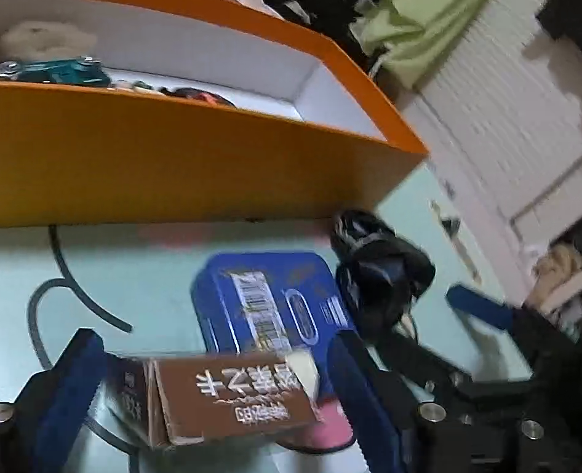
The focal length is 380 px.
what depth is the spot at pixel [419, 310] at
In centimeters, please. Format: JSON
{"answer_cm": 23.7}
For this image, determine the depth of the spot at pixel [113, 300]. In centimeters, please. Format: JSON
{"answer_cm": 12.8}
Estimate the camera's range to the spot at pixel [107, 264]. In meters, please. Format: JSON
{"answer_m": 0.135}
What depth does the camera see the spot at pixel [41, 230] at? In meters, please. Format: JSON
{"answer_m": 0.124}
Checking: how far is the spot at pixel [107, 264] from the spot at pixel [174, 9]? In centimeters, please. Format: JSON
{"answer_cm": 15.5}
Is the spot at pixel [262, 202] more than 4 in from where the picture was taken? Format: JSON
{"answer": true}
